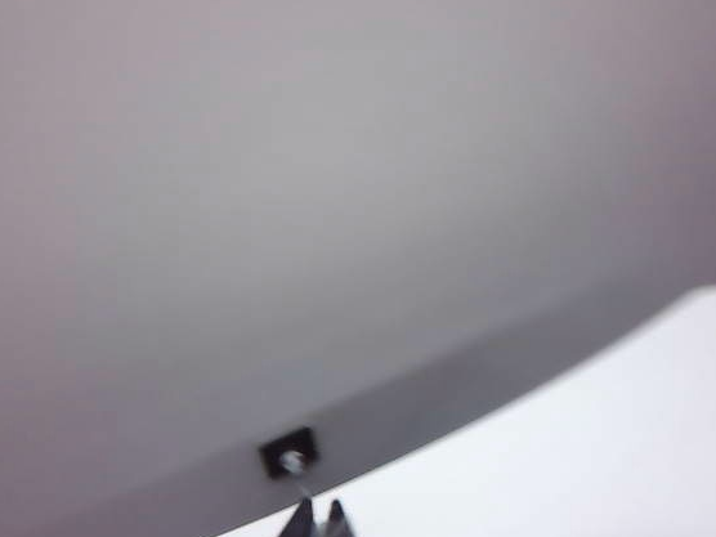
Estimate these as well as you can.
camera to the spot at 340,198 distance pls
about 75.2 centimeters
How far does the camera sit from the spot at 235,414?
about 85.9 centimeters
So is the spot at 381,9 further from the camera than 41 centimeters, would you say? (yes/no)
yes
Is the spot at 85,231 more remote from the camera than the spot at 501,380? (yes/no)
no
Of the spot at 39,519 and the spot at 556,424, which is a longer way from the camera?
the spot at 39,519
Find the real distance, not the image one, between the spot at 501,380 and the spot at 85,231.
about 74.3 centimeters
